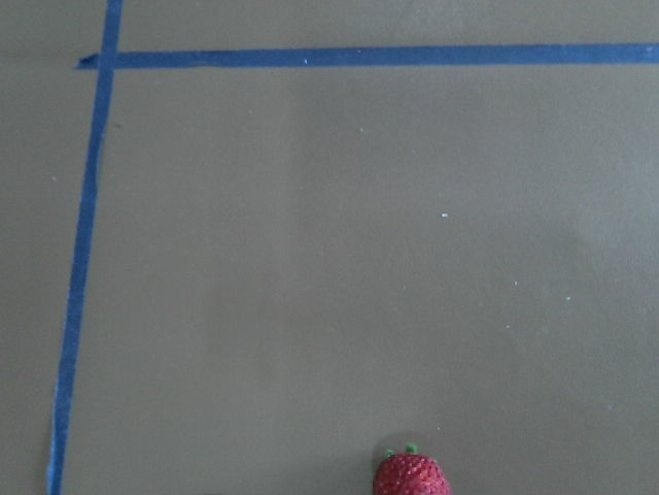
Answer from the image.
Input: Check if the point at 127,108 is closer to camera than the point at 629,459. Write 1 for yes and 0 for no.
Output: 0
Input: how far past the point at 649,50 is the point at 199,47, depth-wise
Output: 4.1 cm.
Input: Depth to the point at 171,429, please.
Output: 25.4 cm.
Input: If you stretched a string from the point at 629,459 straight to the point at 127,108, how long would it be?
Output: 32.2 cm.
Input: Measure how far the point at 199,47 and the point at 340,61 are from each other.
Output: 8.5 cm.
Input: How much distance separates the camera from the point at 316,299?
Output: 25.1 cm.
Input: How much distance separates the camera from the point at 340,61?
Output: 26.4 cm.
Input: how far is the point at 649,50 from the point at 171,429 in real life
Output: 31.6 cm.
